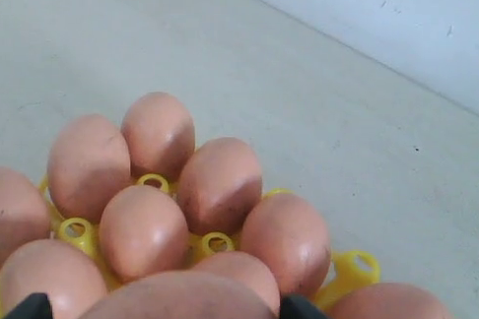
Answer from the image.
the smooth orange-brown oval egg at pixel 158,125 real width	4 cm.
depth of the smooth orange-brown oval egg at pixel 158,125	25 cm.
